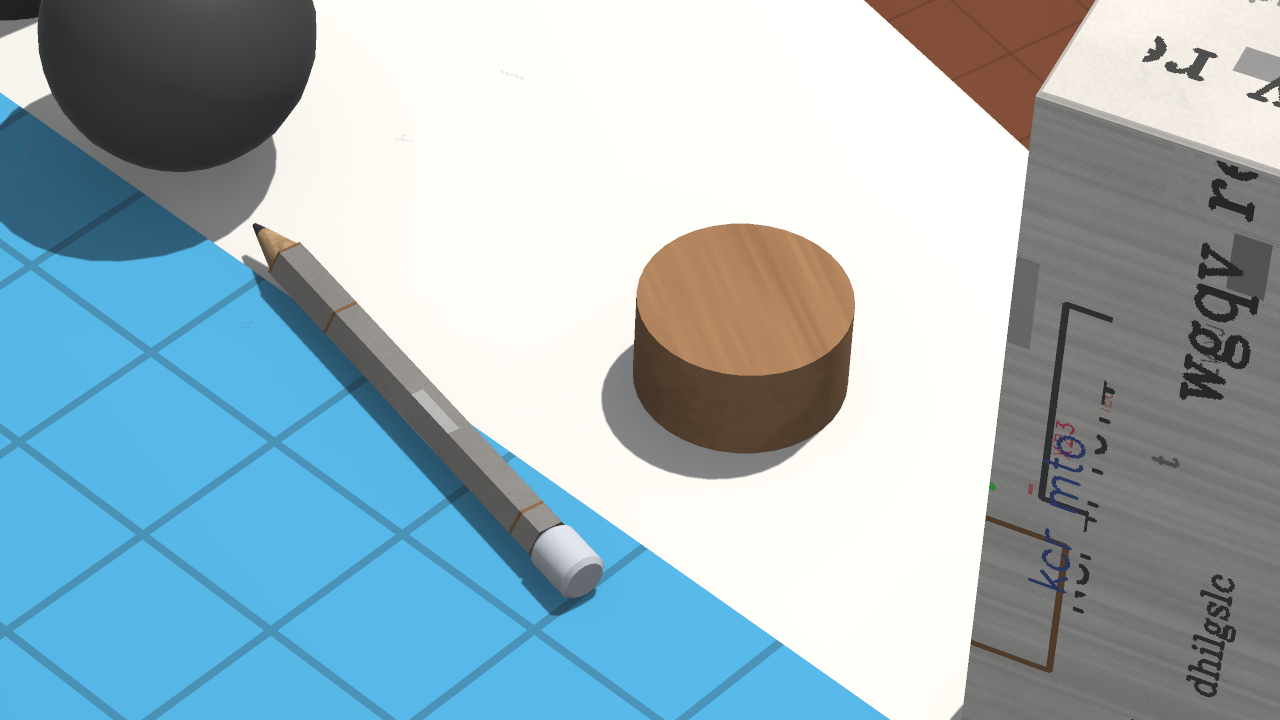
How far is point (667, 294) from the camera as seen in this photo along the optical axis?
102.9 cm

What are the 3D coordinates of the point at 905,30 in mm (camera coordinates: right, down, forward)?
(114, -141, 2240)

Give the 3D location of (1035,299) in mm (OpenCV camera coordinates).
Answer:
(66, -10, 877)

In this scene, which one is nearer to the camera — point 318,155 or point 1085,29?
point 1085,29

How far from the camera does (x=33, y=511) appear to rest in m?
1.009

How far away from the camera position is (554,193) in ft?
3.546

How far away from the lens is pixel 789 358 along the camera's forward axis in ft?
3.340

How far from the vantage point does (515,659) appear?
0.987 metres

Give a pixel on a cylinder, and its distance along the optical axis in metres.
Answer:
[743,338], 1.021 metres

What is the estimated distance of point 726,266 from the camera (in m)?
1.036

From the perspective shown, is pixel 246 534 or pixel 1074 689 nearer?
pixel 1074 689

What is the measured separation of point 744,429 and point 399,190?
0.102 m

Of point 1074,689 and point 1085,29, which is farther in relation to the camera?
point 1074,689

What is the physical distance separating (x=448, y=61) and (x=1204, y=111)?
0.970ft

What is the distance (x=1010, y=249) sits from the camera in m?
1.074

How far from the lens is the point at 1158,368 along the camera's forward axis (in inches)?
34.45

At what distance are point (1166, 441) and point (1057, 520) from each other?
0.107ft

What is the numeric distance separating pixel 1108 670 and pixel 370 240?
8.35 inches
